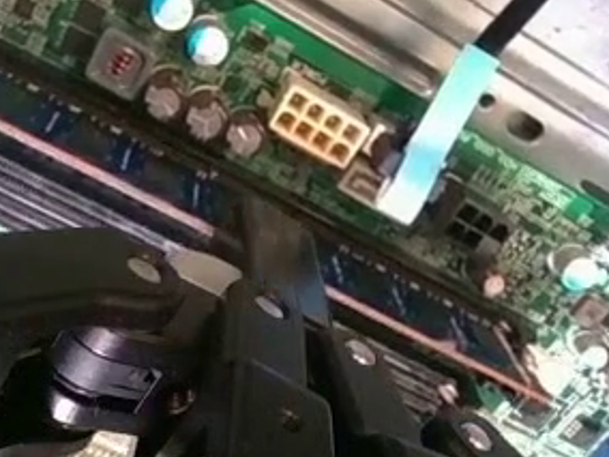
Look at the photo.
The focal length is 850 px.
Could you tell me how long the yellow connector seen at [312, 119] is in the real world, in centimetres? A rough figure will do. Tell me briefly.
Answer: It comes to about 2 cm.
What distance is the yellow connector seen at [312, 119] from the camera at, in centimetres? A rough figure will do. Tell me briefly.
Answer: It's 17 cm away.
Please compute the straight-line distance between the motherboard seen at [123, 91] and the yellow connector seen at [312, 119]. Use centimetres. A rough figure will do. Tell me briefly.
Answer: Around 4 cm.
is the yellow connector seen at [312, 119] thinner than 2.7 cm across
Answer: Yes
